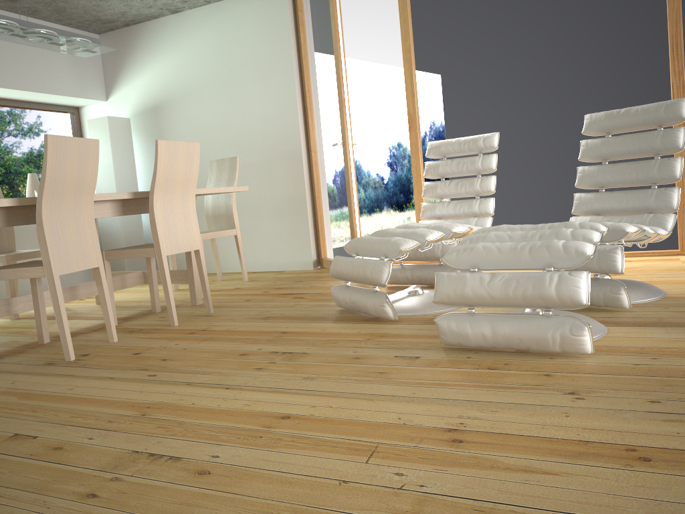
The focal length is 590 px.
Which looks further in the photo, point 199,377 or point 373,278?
point 373,278

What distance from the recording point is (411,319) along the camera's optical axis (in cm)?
288

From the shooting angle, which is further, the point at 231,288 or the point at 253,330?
the point at 231,288

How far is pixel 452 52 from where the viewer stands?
4.63m

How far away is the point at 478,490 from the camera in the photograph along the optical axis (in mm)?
1233

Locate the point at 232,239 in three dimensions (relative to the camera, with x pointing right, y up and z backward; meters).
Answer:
(-1.03, 0.00, -5.53)

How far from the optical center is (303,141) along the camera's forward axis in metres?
5.15

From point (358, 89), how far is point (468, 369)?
25034 millimetres

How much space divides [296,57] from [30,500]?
14.2ft

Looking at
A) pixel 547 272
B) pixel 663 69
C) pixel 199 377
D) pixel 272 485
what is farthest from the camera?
pixel 663 69

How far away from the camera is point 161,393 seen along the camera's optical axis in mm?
2085

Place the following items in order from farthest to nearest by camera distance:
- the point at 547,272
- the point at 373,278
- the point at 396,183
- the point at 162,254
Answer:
the point at 396,183
the point at 162,254
the point at 373,278
the point at 547,272

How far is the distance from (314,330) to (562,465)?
166 centimetres

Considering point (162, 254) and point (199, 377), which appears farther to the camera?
point (162, 254)

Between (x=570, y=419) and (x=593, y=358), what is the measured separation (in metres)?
0.55

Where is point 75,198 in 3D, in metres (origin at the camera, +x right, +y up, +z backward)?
(-1.28, 0.20, -2.84)

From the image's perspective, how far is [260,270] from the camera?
5.44m

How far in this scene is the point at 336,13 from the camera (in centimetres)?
430

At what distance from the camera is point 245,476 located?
4.56ft

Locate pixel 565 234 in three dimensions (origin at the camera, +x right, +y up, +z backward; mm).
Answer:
(853, 18, -2267)

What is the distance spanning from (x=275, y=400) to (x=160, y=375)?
648mm

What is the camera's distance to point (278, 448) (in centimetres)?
153

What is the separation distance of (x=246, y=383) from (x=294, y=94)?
11.4 ft
